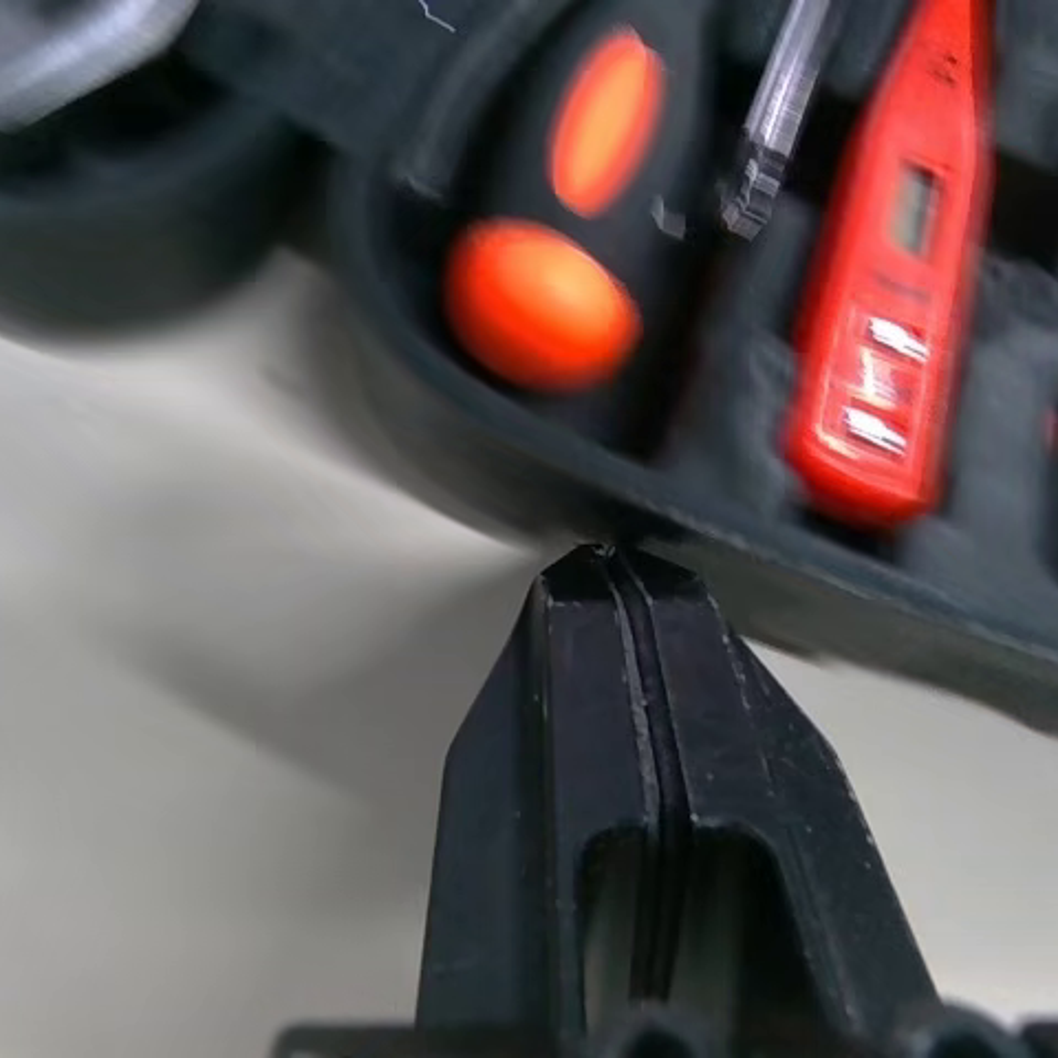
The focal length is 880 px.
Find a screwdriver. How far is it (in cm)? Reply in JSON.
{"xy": [882, 314], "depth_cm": 10.3}
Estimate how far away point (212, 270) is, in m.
0.104
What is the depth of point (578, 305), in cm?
9.8
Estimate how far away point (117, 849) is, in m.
0.089
